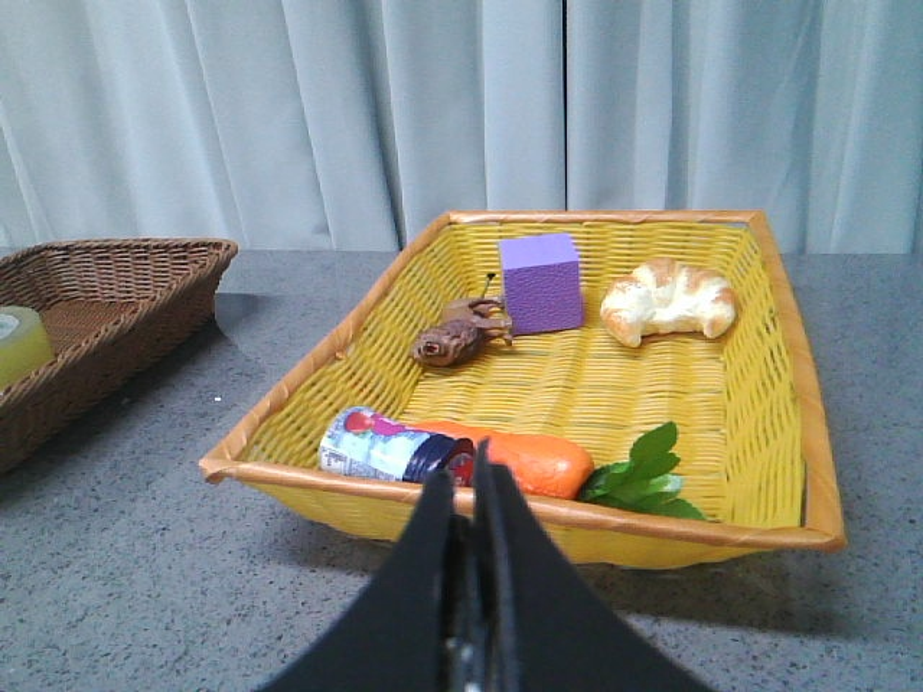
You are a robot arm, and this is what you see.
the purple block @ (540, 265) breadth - 58mm.
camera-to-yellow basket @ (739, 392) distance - 446mm.
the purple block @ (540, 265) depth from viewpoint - 541mm.
